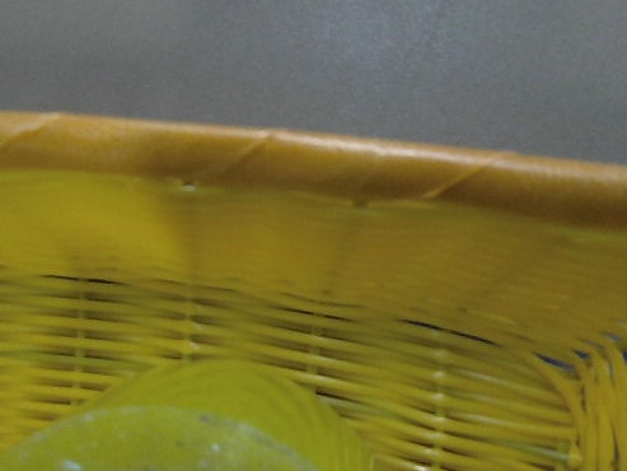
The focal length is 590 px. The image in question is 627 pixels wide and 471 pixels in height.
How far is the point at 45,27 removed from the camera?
0.189 meters

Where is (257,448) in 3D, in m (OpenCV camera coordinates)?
(-0.012, 0.044, 0.121)

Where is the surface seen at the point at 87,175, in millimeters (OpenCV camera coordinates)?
(-47, -13, 120)

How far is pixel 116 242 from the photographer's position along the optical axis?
5.92 inches

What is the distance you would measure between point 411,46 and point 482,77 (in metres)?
0.024

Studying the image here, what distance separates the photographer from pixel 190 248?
0.149m

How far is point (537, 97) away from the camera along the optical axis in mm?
184

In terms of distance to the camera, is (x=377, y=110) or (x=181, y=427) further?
(x=377, y=110)

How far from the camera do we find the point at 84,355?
0.172 m

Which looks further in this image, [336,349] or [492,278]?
[336,349]

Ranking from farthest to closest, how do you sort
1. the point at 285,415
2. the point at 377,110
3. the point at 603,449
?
the point at 377,110
the point at 603,449
the point at 285,415

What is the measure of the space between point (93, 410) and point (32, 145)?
5.7 cm

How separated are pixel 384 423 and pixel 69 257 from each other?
10.2cm

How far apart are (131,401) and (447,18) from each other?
0.144 m

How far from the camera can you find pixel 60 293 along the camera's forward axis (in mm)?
172

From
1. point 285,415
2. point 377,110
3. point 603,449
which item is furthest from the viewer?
point 377,110

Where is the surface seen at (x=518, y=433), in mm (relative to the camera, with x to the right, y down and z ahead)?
(58, 57, 169)

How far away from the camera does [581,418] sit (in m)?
0.166

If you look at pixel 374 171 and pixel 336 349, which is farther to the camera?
pixel 336 349

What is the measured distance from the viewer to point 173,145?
11.4 centimetres

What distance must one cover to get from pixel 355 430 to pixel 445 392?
0.028 meters

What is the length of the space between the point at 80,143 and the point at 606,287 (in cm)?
11.8

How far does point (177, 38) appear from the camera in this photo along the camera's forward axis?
0.188 m
